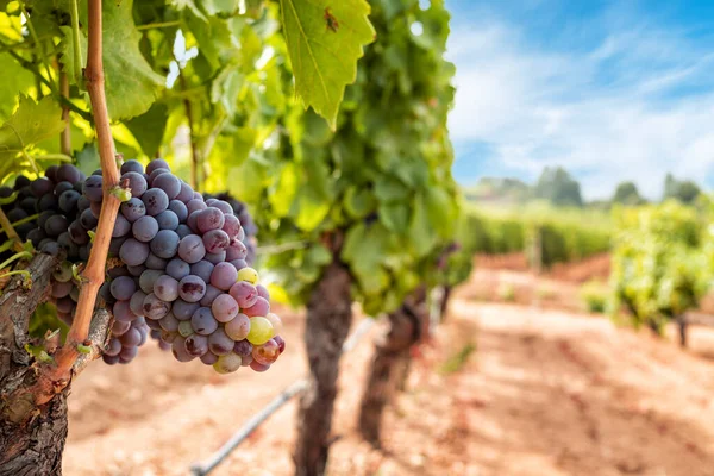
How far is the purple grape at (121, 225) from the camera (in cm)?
72.8
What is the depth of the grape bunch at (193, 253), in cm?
73.4
